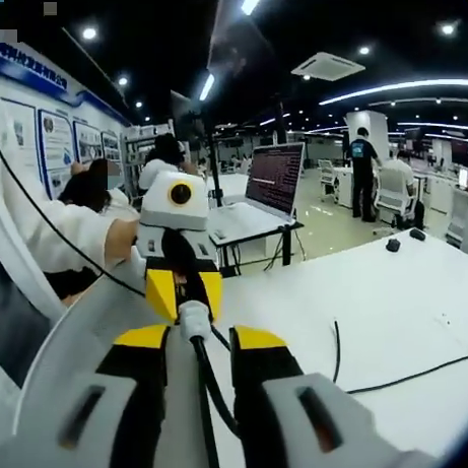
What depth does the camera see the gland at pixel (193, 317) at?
0.136 m
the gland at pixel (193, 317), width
0.021 m
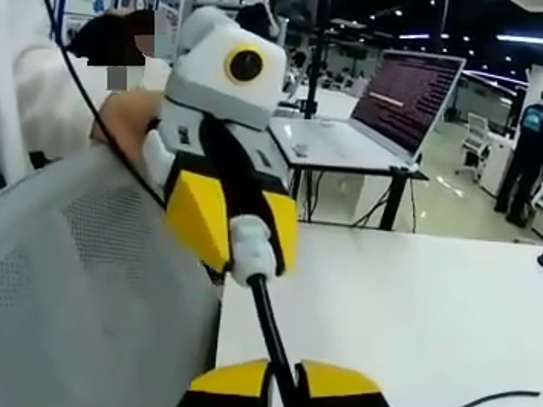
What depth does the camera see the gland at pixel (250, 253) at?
0.134 m
